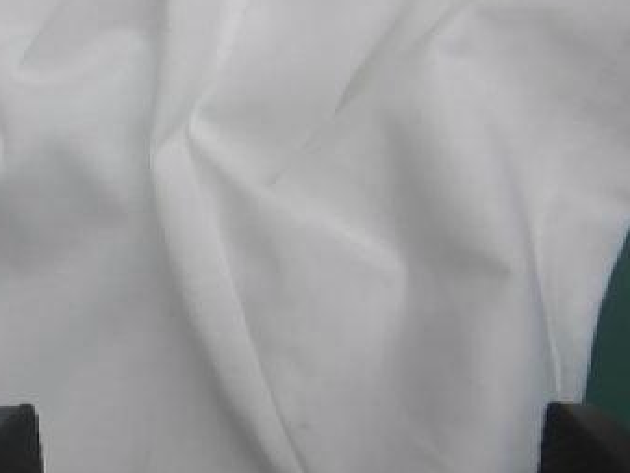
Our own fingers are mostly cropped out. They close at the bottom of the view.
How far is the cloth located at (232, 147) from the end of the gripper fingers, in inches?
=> about 4.0 in
